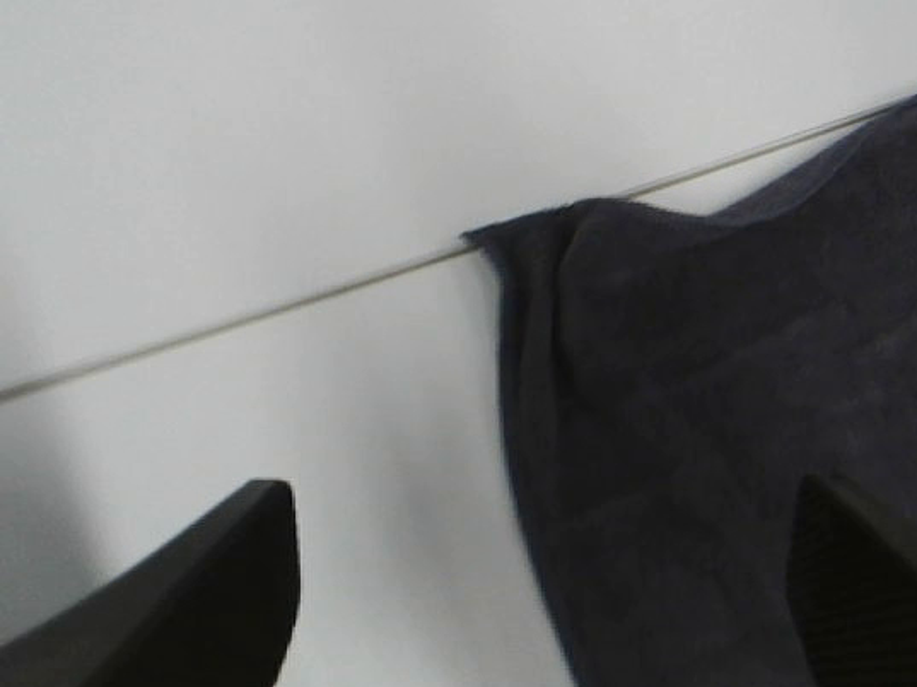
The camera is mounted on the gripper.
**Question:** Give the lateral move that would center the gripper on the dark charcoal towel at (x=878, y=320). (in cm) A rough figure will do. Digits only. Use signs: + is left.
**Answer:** -12

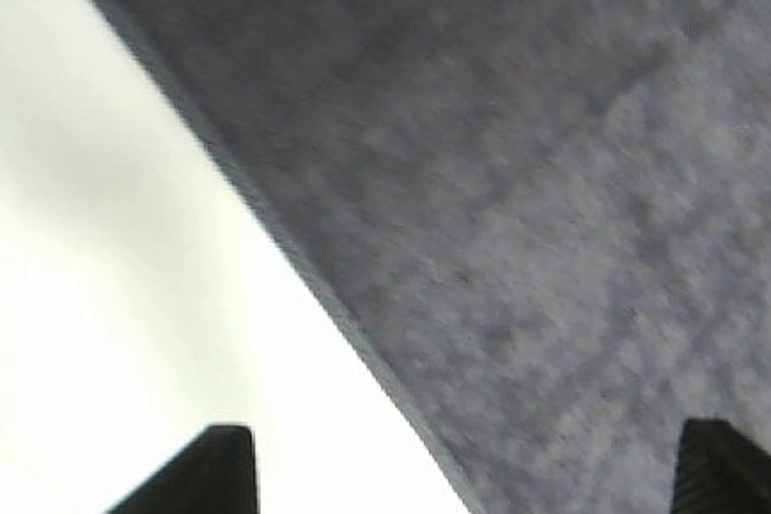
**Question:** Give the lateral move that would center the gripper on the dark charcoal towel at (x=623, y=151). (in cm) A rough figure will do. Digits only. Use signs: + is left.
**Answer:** -5

